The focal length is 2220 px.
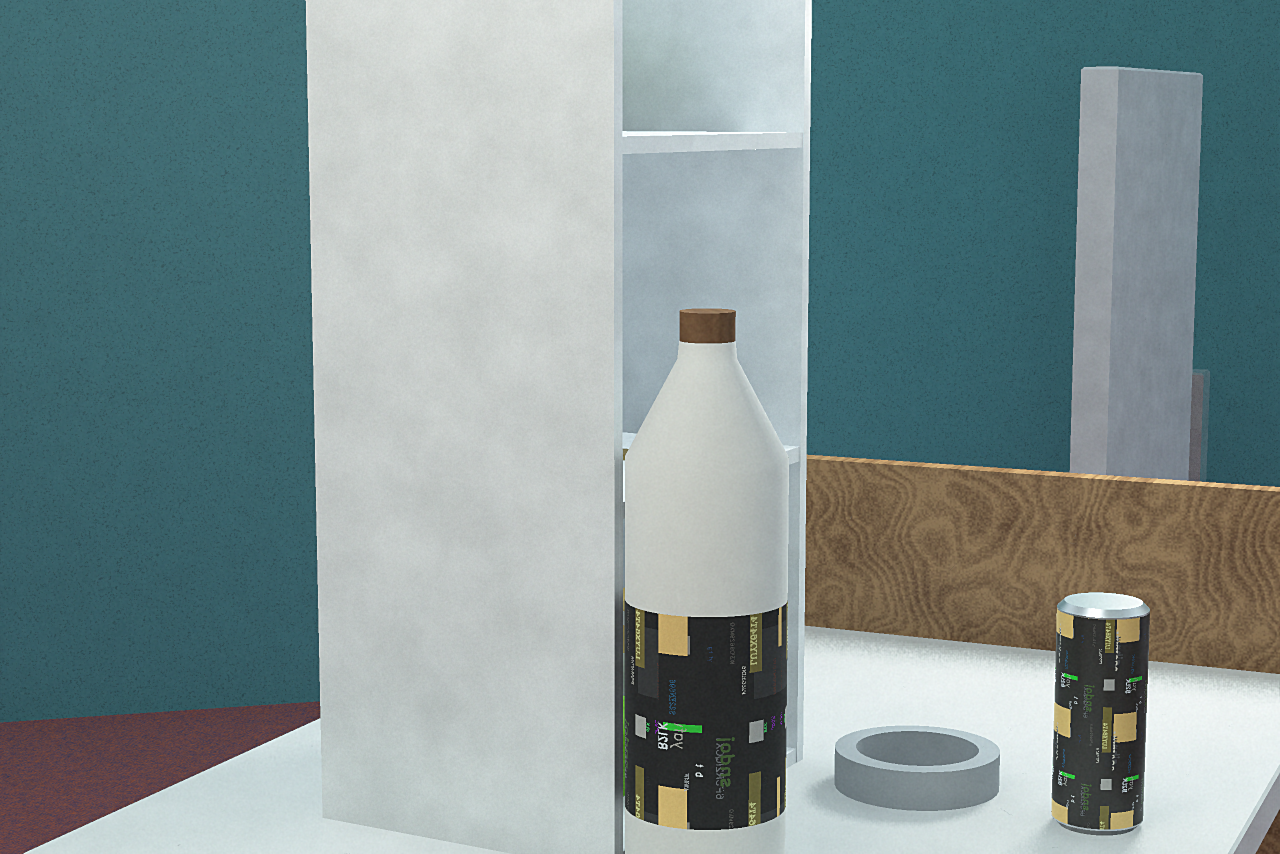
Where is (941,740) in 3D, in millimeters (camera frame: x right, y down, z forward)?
(192, 199, 1411)

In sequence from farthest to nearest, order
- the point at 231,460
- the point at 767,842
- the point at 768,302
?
the point at 231,460, the point at 768,302, the point at 767,842

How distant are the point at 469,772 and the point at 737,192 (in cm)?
40.3

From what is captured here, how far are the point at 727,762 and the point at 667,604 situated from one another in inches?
3.54

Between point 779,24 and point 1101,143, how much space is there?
190.3 cm

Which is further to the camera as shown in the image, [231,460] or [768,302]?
[231,460]

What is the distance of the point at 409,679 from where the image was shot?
127.4cm

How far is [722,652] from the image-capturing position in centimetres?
115.9

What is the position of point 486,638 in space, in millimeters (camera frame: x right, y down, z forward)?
(-86, 119, 1245)

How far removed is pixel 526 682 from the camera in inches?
48.63

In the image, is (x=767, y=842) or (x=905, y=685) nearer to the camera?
(x=767, y=842)

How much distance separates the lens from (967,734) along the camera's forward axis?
1408mm

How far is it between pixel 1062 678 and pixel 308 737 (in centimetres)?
51.2

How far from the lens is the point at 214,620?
13.300 feet

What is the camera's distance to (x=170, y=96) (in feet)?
12.816

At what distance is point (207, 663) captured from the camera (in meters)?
4.062

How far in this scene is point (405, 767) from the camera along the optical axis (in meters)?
1.284

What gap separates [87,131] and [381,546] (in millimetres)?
2794

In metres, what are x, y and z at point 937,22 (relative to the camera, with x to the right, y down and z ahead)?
(0.570, -0.774, 4.247)

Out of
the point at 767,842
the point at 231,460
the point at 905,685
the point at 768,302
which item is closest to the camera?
the point at 767,842

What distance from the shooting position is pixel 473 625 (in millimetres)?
1248

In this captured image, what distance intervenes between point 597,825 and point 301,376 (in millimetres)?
2887
